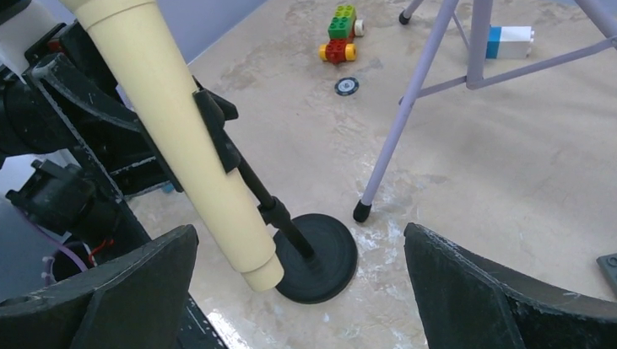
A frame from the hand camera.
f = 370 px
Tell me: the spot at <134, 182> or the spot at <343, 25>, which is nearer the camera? spot at <134, 182>
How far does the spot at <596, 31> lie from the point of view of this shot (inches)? 21.0
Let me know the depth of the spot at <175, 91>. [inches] 7.1
